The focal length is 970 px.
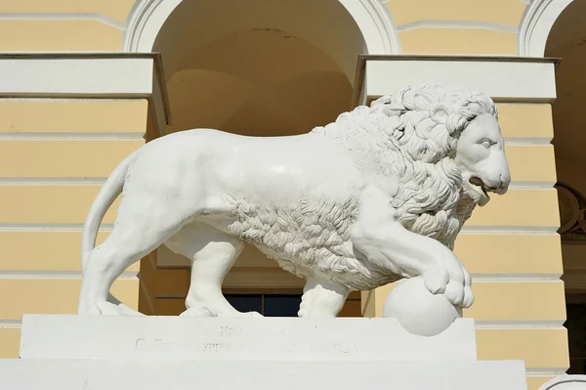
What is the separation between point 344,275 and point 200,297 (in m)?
0.63

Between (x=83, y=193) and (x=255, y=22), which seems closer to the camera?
(x=83, y=193)

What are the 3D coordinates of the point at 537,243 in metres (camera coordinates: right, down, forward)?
(1.83, 0.37, 7.29)

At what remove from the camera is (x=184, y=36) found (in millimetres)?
8352

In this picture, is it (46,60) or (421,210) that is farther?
(46,60)

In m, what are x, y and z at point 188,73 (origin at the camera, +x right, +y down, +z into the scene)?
(-1.06, -1.23, 9.88)

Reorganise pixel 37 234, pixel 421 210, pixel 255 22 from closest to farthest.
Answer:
pixel 421 210
pixel 37 234
pixel 255 22

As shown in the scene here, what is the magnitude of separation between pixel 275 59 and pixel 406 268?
5.91 m

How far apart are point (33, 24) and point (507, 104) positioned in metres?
3.79

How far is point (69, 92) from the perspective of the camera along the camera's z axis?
7488 mm

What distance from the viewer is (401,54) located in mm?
7625

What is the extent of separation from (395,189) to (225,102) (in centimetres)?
640

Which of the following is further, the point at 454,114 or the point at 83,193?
the point at 83,193

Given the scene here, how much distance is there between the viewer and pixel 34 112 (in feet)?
24.6

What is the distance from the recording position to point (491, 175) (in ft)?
13.7

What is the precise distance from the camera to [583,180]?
38.6 feet

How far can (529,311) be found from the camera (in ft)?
23.3

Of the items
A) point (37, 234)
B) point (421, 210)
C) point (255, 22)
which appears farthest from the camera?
point (255, 22)

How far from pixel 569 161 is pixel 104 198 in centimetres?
861

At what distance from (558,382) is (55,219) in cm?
405

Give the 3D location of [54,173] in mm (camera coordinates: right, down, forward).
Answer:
(-1796, -162, 7328)

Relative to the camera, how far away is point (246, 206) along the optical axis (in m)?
4.18

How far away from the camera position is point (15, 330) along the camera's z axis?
6898 millimetres
